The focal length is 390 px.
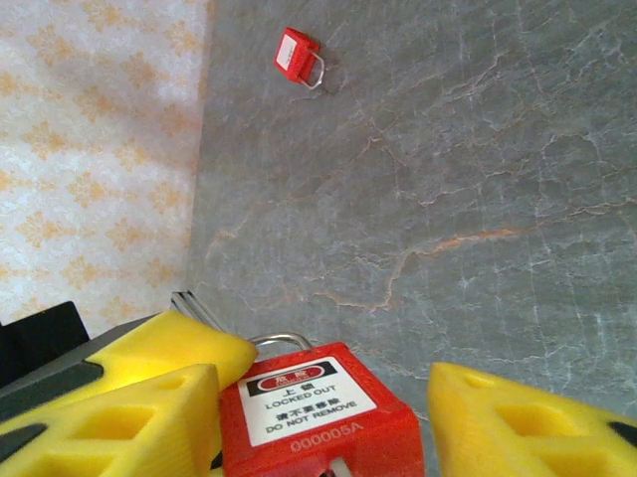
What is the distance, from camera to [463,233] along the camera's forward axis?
0.225 m

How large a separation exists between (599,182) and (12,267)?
74.9 centimetres

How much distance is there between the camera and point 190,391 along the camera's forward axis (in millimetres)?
75

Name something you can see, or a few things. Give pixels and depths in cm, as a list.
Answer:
- red padlock (318, 422): 8.2 cm

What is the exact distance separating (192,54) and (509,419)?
76.8 cm

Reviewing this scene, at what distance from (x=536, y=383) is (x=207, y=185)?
1.750ft

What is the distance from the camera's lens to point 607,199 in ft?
0.545

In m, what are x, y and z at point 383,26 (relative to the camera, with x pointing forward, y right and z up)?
(0.289, 0.046, 0.157)

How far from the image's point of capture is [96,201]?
2.139ft

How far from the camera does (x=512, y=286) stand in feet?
0.652

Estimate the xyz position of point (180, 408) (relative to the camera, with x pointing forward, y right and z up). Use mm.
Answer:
(69, -25, -31)

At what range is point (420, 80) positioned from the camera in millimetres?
257

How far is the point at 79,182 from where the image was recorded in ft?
2.078

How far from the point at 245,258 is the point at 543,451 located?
0.438 metres

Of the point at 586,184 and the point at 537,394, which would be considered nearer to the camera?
the point at 537,394

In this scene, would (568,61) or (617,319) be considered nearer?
(617,319)

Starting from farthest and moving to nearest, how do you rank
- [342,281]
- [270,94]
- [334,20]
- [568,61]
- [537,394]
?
1. [270,94]
2. [334,20]
3. [342,281]
4. [568,61]
5. [537,394]

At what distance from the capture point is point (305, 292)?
1.181ft
